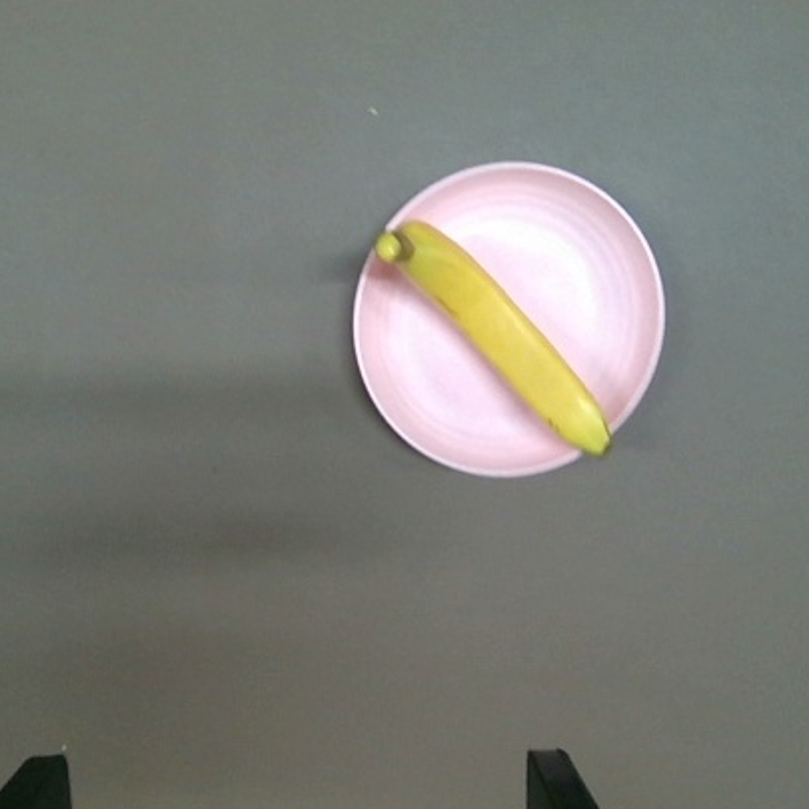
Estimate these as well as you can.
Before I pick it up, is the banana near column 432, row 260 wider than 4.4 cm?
no

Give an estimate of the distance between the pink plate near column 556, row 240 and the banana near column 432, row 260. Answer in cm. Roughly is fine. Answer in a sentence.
The actual distance between the pink plate near column 556, row 240 and the banana near column 432, row 260 is close to 9 cm.

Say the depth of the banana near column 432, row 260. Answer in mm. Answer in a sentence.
The depth of the banana near column 432, row 260 is 469 mm.

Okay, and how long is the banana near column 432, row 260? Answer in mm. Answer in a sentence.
The physical length of the banana near column 432, row 260 comes to roughly 187 mm.

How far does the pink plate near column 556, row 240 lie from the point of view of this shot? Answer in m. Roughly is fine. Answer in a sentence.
The distance from the camera to the pink plate near column 556, row 240 is 0.49 m.

